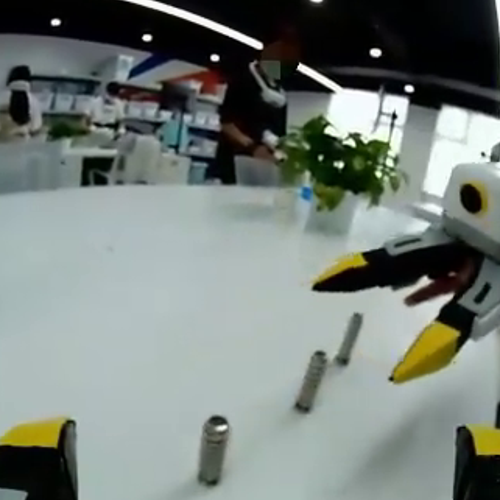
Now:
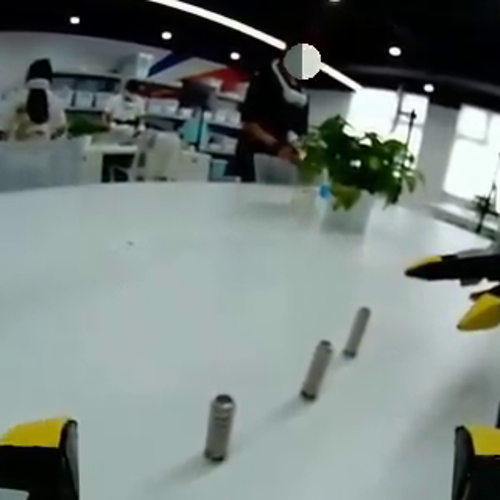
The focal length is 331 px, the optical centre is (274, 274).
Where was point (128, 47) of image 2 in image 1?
[109, 49]
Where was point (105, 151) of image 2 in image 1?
[84, 155]
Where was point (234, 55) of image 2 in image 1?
[214, 57]
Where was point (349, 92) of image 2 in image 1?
[329, 93]
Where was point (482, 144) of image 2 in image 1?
[462, 143]
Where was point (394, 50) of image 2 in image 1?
[375, 51]
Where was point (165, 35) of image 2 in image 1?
[146, 37]
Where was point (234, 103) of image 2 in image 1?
[213, 105]
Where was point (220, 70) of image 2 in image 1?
[200, 73]
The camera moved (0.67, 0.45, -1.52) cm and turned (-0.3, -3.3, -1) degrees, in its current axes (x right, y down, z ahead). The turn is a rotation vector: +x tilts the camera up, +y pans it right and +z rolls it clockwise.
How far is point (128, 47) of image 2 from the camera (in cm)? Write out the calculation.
Match in image 1: (109, 49)
Lens distortion: too large to triangulate
Depth by eye ≈ 379.2 cm
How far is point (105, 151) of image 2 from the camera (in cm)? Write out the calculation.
Match in image 1: (84, 155)
Lens distortion: too large to triangulate
Depth by eye ≈ 253.0 cm
